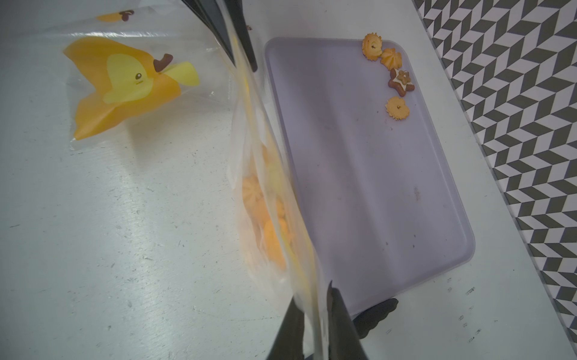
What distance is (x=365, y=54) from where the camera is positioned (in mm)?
393

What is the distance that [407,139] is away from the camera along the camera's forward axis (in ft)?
1.236

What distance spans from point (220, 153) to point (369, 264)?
25.4 centimetres

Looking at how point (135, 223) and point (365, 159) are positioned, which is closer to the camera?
point (135, 223)

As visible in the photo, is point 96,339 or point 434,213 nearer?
point 96,339

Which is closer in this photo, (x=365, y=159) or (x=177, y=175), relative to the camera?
(x=177, y=175)

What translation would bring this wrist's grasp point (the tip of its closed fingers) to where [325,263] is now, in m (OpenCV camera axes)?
(0.038, 0.048, 0.179)

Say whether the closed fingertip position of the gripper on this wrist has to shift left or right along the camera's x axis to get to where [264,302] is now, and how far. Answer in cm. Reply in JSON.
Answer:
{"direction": "left", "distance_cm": 3.9}

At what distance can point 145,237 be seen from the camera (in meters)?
0.226

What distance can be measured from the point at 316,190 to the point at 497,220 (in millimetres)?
376

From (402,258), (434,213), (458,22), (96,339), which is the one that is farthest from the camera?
(458,22)

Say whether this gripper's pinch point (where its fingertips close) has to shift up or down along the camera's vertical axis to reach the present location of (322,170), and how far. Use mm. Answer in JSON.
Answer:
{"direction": "up", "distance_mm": 72}

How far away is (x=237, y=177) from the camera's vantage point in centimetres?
26.0

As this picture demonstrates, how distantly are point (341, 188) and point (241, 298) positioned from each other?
0.637 ft

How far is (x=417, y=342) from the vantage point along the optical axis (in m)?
0.283

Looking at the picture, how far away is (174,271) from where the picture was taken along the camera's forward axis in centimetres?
22.6

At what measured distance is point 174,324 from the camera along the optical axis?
0.215 meters

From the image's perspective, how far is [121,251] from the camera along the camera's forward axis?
0.715ft

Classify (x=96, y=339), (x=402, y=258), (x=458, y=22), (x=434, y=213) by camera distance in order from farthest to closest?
(x=458, y=22), (x=434, y=213), (x=402, y=258), (x=96, y=339)

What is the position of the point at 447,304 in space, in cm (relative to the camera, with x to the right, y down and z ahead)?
(23.2, 17.2, 31.2)

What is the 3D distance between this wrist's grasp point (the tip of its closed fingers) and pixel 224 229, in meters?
0.179

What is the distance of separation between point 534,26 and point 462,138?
179 mm

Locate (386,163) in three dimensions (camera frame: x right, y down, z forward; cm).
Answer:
(15.3, -3.6, 34.8)

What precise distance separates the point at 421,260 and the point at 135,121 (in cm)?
44.4

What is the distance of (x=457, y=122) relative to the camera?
1.388ft

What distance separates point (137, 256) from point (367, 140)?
1.163ft

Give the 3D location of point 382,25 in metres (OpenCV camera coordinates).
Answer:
(0.190, -0.332, 0.449)
